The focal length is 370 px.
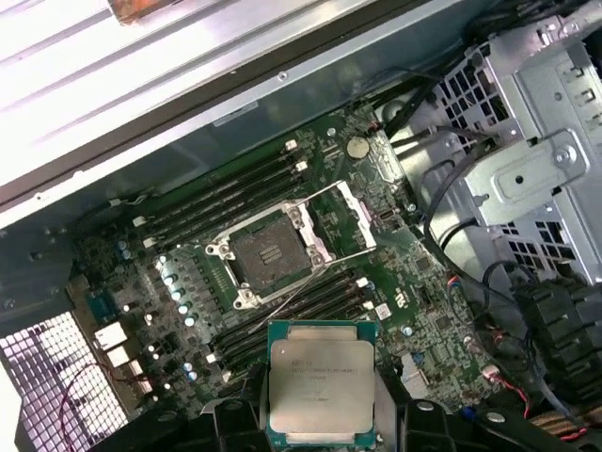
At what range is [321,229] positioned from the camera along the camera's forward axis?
0.34 m

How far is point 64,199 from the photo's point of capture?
19.2cm

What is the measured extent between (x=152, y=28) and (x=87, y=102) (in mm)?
94

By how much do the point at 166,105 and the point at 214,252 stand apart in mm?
173

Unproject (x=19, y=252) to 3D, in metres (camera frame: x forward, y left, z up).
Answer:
(0.234, 0.178, -0.014)

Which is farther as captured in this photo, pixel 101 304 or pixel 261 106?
pixel 101 304

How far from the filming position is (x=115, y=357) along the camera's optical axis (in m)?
0.31

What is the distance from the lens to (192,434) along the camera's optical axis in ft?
0.33

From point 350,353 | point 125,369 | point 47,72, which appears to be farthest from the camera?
point 47,72

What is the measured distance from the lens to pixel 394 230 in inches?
13.62

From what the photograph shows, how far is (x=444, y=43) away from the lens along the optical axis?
0.30 meters

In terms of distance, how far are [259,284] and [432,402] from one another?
0.24 m

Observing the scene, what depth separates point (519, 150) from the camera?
0.26 metres

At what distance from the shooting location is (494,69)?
0.27 metres

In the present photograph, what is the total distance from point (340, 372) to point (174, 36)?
0.34 metres

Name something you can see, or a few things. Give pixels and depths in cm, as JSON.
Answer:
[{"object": "motherboard", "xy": [395, 311], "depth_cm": 34.8}, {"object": "open CPU socket", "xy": [267, 256], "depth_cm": 33.9}]

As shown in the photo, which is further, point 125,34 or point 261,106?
point 125,34

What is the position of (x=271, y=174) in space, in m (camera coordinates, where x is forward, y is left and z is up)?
(0.337, 0.026, 0.051)
